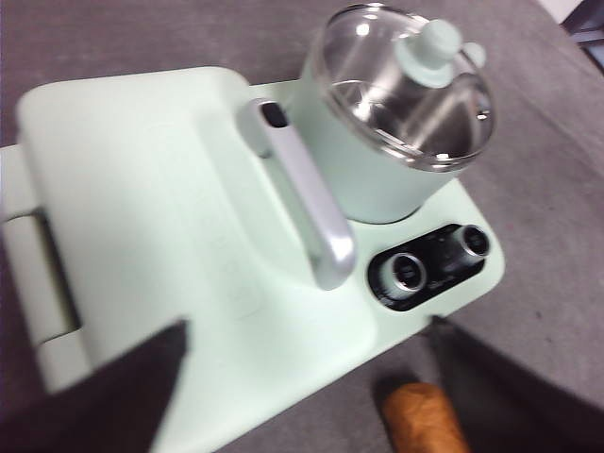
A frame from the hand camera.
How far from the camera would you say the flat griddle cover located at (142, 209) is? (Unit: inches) 10.6
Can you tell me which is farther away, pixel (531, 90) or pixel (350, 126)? pixel (531, 90)
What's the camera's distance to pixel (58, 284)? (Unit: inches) 9.7
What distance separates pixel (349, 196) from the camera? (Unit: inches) 13.5
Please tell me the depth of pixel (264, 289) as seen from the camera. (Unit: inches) 10.7
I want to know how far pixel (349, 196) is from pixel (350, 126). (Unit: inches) 2.7
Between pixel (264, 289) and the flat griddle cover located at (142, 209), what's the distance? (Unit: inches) 3.6
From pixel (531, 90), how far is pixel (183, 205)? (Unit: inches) 24.4
